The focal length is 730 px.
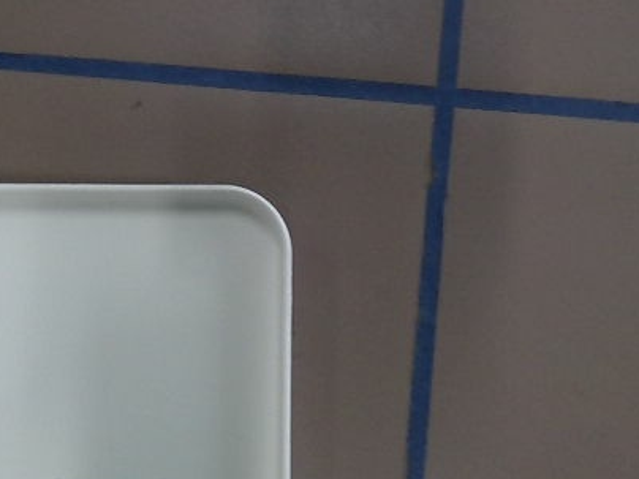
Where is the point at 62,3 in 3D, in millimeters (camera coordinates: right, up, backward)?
(-138, 126, -387)

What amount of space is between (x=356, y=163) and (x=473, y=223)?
0.067 metres

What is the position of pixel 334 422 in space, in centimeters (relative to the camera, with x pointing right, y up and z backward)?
(0.8, -9.3, -36.8)

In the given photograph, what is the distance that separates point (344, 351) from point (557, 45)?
0.192 meters

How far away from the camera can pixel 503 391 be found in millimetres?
372

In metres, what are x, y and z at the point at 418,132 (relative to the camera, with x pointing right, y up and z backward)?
(0.051, 0.055, -0.384)

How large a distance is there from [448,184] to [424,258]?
0.132ft

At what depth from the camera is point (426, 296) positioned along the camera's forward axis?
376 mm

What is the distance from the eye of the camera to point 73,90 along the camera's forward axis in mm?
383

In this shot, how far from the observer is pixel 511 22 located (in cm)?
39.0

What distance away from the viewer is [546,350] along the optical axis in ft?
1.228

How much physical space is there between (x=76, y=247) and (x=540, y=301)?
239mm

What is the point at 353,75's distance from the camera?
386 millimetres

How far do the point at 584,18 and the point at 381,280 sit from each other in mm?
171

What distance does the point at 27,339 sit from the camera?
1.210 feet

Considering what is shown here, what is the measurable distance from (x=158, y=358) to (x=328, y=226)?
0.361 ft

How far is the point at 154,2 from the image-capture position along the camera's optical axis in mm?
388

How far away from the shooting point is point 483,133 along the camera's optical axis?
0.384m
